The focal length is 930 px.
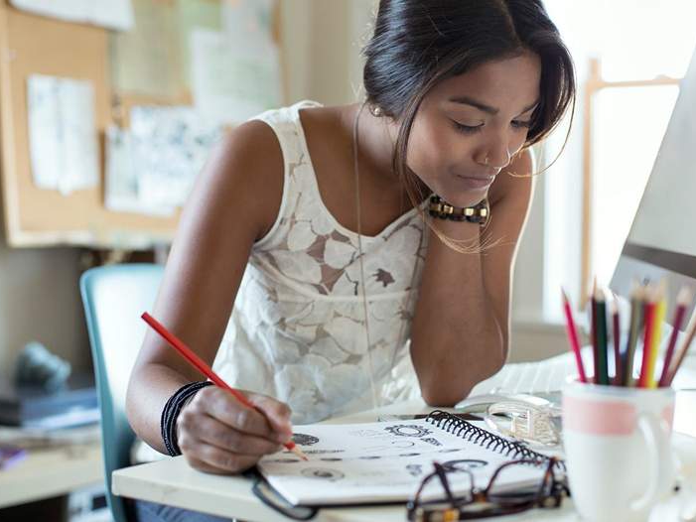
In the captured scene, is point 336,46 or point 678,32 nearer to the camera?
point 678,32

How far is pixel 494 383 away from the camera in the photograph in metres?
1.24

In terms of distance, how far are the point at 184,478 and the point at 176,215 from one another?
5.89 ft

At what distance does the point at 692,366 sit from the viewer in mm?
1313

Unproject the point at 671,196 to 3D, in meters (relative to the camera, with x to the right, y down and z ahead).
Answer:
(0.41, -0.08, 1.19)

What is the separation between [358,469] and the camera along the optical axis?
66cm

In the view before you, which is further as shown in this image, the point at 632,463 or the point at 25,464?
the point at 25,464

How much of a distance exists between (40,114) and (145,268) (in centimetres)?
92

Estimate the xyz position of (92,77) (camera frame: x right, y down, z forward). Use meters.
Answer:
(-0.60, -0.43, 2.21)

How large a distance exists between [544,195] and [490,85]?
1.38 metres

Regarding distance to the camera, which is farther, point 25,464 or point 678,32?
point 678,32

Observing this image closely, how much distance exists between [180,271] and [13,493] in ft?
3.16

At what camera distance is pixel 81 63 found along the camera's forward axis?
2.18 meters

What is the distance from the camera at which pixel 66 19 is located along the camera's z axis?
214 centimetres

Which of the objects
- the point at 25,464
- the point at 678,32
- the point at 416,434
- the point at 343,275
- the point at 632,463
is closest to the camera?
the point at 632,463

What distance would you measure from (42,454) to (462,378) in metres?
1.09

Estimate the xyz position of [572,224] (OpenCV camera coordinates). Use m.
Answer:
(0.57, -0.09, 2.35)

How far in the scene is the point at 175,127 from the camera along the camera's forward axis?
95.1 inches

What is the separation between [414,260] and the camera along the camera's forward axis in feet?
4.12

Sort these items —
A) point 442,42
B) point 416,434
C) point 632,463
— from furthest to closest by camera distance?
point 442,42 > point 416,434 > point 632,463

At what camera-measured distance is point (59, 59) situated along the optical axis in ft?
7.00

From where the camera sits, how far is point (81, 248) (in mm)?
2269

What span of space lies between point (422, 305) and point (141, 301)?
380 mm
